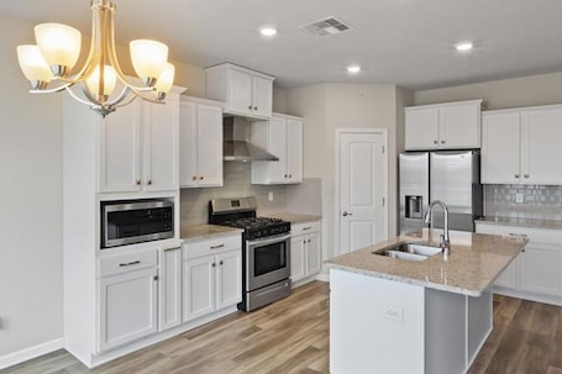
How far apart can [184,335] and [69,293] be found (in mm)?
1049

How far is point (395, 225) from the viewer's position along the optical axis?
5.35m

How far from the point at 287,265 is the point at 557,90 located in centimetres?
383

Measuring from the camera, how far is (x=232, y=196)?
4.94 metres

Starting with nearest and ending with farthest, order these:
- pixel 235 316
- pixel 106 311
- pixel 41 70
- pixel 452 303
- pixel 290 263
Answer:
1. pixel 41 70
2. pixel 452 303
3. pixel 106 311
4. pixel 235 316
5. pixel 290 263

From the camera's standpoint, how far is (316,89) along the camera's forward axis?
5.45 metres

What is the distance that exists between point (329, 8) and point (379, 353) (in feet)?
7.89

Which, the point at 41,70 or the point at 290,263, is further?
the point at 290,263

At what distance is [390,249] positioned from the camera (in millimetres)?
2999

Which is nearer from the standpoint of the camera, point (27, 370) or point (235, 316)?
point (27, 370)

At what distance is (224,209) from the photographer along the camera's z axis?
4.73 m

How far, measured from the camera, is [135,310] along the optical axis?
10.4ft

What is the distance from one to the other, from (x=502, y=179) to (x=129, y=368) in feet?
15.0

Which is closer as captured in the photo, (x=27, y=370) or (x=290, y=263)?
(x=27, y=370)

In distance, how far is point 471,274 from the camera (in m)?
2.15

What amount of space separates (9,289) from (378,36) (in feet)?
12.1

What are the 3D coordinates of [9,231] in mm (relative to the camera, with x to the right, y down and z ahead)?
(-2087, 344, 2998)

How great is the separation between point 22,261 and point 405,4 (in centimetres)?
349

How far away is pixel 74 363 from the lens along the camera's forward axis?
3.02m

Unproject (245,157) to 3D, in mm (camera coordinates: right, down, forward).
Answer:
(-406, -325, 4502)

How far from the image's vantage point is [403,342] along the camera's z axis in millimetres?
2229

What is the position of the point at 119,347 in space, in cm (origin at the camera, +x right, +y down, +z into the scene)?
(-130, 129, 311)

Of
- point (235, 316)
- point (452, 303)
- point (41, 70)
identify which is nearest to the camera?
point (41, 70)
